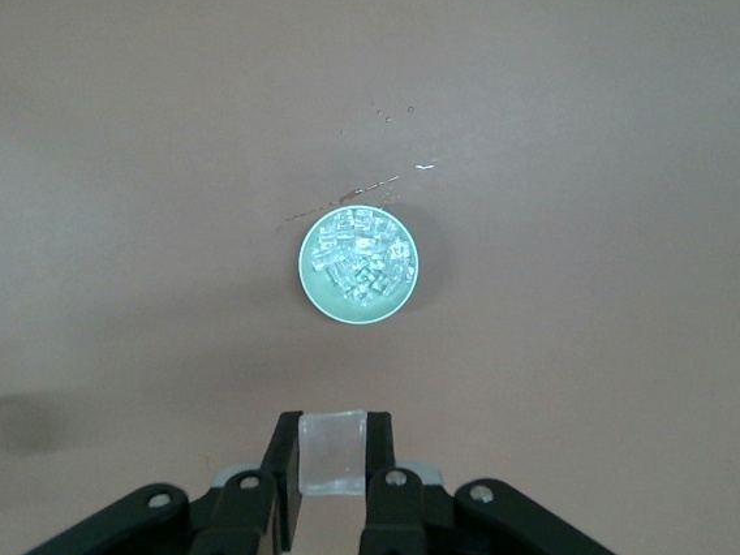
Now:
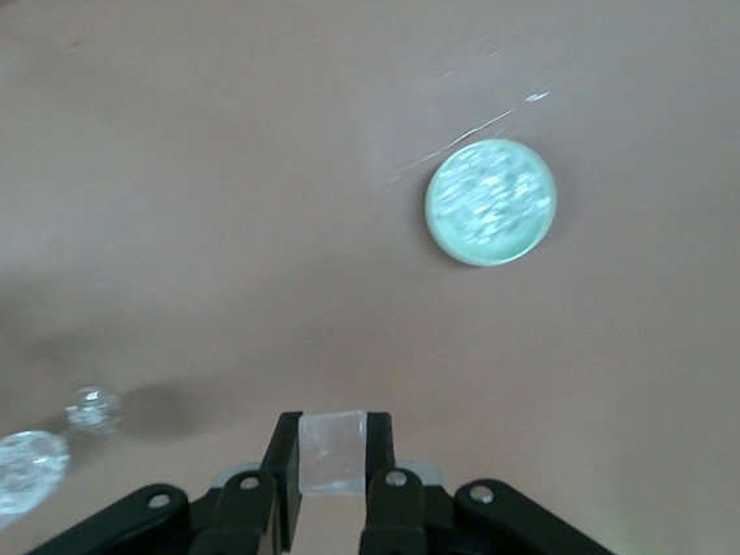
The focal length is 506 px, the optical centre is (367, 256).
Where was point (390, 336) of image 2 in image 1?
[258, 377]
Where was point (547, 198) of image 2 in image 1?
[414, 267]
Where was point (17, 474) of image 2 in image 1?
out of view
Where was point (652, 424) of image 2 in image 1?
hidden
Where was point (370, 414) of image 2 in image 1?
on the gripper
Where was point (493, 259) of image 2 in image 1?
[359, 318]
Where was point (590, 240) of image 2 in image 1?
[461, 310]
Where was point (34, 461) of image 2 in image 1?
out of view
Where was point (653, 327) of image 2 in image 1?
[512, 402]
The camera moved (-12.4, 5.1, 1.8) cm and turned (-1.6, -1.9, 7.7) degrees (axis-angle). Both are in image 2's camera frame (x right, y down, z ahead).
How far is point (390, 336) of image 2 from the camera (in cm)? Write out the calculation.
Match in image 1: (258, 377)
Lens distortion: small
Without the rotation = (258, 377) rotated by (1.6, 1.9, -7.7) degrees = (292, 374)
Disparity in x = 292 - 390 = -98 px
Pixels from centre = 292 - 367 = -75 px
Depth = (focal length * move right - pixels from centre * move ahead) / disparity = (506 * (-12.4) - (-75) * 1.8) / (-98) = (-6274.4 - (-135)) / (-98) = -6139.4 / (-98) = 62.6 cm
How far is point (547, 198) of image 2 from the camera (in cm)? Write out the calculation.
Match in image 1: (414, 267)
Lens distortion: small
Without the rotation = (414, 267) rotated by (1.6, 1.9, -7.7) degrees = (431, 245)
Disparity in x = 431 - 547 = -116 px
Pixels from centre = 431 - 367 = 64 px
Depth = (focal length * move right - pixels from centre * move ahead) / disparity = (506 * (-12.4) - 64 * 1.8) / (-116) = (-6274.4 - 115.2) / (-116) = -6389.6 / (-116) = 55.1 cm
